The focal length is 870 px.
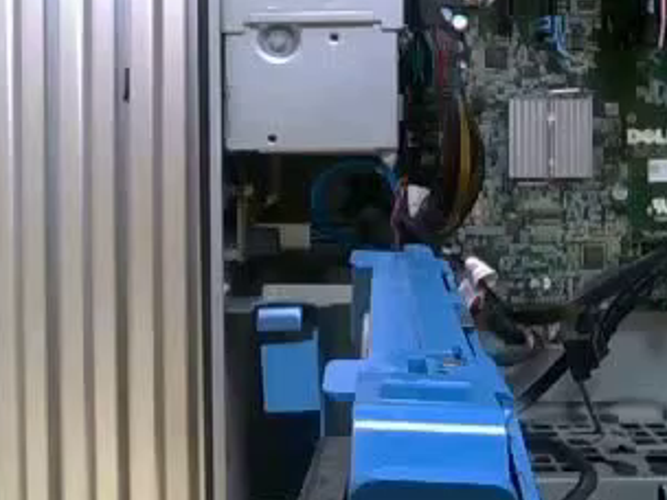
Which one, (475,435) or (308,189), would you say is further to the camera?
(308,189)

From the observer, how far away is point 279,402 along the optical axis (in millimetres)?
329

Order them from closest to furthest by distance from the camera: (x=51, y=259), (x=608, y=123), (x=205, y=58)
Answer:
(x=205, y=58) < (x=608, y=123) < (x=51, y=259)

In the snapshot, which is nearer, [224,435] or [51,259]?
[224,435]

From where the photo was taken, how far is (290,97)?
311mm

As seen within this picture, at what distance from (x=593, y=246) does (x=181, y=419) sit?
0.800 ft

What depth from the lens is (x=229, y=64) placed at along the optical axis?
1.015 feet

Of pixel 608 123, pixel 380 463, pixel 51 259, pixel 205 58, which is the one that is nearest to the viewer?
pixel 380 463

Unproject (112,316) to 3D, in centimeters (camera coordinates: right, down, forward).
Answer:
(-12.2, 3.7, 48.4)

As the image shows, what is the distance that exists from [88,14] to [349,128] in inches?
9.10

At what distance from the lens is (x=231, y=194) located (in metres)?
0.34

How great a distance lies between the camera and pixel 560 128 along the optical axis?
44.5 centimetres

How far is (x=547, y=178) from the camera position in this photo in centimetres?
45.3

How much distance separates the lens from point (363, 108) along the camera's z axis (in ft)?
1.02

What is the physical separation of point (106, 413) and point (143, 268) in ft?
0.27

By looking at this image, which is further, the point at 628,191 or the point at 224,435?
the point at 628,191

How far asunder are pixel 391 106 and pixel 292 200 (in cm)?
9.6

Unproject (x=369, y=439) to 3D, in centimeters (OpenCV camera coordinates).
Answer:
(0.5, 2.4, 11.1)

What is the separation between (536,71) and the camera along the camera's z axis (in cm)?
44.9

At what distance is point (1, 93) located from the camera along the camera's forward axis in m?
0.48

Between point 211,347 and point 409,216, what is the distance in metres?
0.12

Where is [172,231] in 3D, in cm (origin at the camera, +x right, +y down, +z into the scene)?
(-8.9, -1.1, 48.0)

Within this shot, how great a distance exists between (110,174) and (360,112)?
214 mm
